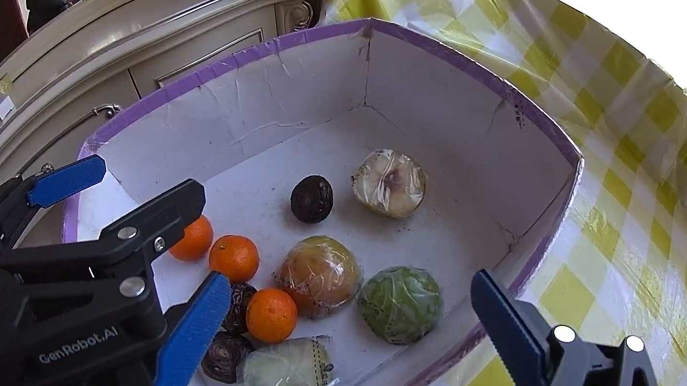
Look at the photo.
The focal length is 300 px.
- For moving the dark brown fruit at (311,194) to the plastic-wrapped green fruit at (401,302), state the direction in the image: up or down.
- Down.
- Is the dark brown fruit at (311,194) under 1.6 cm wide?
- No.
